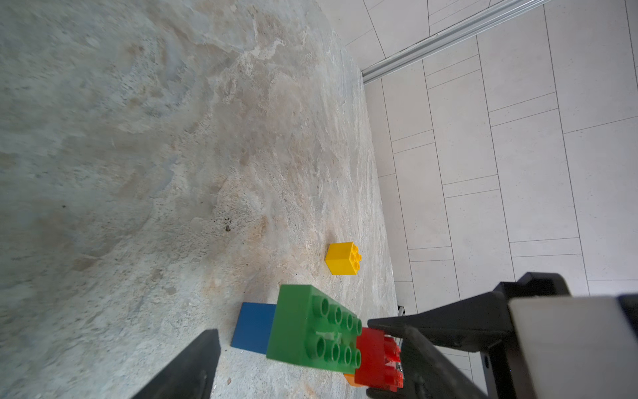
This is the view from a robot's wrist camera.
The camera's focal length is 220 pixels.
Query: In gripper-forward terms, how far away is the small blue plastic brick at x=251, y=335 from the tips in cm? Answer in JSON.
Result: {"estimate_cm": 4.2}
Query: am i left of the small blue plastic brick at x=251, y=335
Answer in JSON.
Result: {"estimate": false}
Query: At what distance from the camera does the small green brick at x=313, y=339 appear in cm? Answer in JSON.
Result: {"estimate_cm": 9.4}
